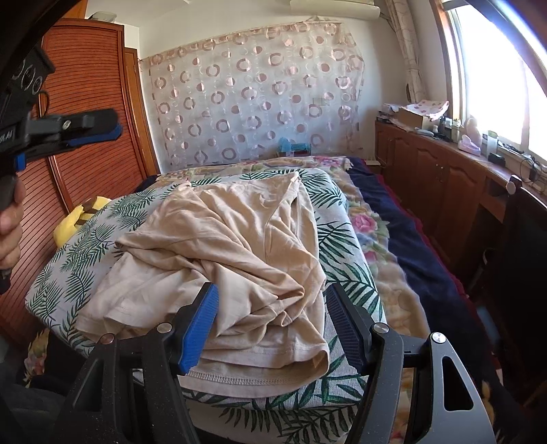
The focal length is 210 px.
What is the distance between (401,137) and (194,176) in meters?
1.59

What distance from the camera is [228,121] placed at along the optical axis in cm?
188.6

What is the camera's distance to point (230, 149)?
2.06 meters

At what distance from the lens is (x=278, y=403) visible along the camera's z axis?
122mm

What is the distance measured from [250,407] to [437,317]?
0.51 metres

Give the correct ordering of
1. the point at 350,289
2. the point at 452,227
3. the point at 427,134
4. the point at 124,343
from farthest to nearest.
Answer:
the point at 427,134 > the point at 452,227 > the point at 350,289 > the point at 124,343

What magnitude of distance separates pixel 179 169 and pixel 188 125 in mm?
524

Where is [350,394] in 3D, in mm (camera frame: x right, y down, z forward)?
(60, 124, 120)

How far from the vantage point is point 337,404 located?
0.12 metres

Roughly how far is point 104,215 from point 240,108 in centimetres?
180.0

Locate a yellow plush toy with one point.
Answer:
(80, 218)

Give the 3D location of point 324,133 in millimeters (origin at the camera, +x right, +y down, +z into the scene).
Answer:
(513, -990, 1918)

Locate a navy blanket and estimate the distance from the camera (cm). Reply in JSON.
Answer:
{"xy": [410, 239], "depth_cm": 63.3}

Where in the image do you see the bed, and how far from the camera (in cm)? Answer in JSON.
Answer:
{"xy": [342, 246], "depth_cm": 25.7}

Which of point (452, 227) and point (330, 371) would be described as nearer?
point (330, 371)

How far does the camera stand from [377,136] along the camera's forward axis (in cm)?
179.3

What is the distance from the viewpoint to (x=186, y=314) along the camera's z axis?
8.5cm

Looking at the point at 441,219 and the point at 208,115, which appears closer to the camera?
the point at 441,219

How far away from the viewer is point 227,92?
1709mm

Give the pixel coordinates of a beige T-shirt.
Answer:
(239,252)

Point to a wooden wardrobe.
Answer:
(85, 102)

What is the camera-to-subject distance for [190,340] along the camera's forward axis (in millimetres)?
73
